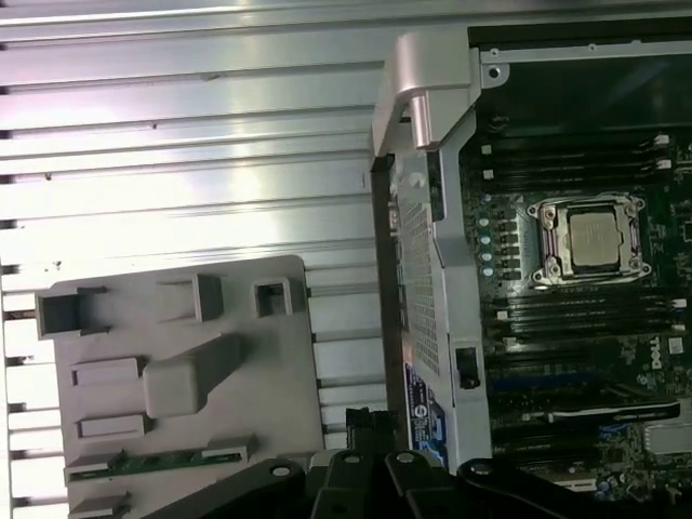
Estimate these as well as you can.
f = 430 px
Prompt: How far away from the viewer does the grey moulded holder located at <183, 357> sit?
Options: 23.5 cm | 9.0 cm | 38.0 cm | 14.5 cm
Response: 23.5 cm

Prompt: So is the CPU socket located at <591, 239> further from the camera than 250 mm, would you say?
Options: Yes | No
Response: Yes

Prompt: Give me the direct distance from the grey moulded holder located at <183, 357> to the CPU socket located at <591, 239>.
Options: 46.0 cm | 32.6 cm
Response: 32.6 cm

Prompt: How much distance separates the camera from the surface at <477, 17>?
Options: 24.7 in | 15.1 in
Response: 15.1 in

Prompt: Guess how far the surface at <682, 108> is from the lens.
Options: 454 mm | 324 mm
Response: 324 mm

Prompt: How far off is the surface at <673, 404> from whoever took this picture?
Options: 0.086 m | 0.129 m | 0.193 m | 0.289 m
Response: 0.289 m

